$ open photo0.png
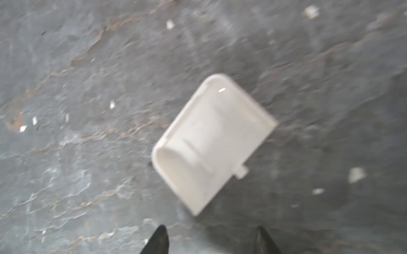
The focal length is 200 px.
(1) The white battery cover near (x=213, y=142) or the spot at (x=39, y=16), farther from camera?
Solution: The spot at (x=39, y=16) is further away.
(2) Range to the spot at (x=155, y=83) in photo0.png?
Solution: Estimated at 4.7 in.
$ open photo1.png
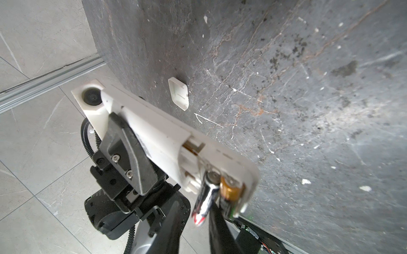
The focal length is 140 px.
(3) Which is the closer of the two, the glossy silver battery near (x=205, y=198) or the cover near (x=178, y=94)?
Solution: The glossy silver battery is in front.
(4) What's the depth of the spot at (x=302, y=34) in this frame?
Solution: It's about 4.1 in away.
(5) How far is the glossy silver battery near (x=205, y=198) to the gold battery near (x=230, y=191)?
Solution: Around 0.8 in, point to point.
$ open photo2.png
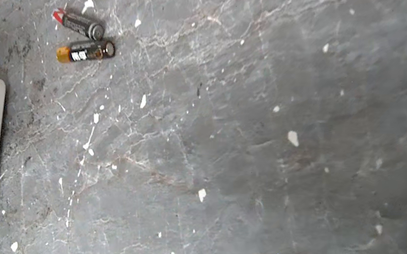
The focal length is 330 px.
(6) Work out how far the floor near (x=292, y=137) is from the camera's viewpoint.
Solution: Somewhere near 6.0 in.
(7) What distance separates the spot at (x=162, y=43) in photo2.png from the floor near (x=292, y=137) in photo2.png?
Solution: Roughly 3.5 in in a straight line.
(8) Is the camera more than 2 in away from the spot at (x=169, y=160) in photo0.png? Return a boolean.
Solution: True
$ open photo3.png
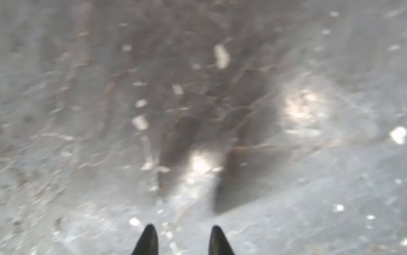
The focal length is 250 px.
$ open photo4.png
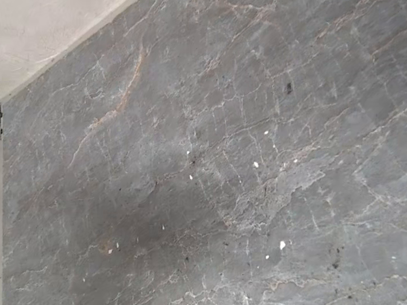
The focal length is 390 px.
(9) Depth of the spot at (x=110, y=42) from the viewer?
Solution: About 19.8 in from the camera.
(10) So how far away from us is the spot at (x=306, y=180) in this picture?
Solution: I'd estimate 12.2 in.
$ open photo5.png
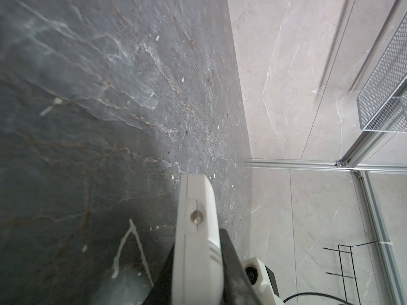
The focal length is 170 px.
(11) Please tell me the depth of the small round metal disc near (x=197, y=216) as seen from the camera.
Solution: Depth: 2.8 in.
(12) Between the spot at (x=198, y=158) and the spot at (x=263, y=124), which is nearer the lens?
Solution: Looks like the spot at (x=198, y=158).
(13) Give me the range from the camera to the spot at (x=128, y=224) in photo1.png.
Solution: About 8.5 in.
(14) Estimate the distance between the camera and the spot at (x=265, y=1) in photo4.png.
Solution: I'd say 14.5 in.
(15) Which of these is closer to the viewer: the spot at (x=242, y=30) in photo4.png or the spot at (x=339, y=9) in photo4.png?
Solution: The spot at (x=339, y=9) in photo4.png is the nearer one.
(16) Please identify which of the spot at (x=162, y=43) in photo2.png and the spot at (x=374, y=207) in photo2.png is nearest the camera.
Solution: Should be the spot at (x=374, y=207) in photo2.png.
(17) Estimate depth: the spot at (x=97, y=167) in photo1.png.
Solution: Somewhere near 6.1 in.
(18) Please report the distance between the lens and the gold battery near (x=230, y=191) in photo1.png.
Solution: Its depth is about 2.4 in.
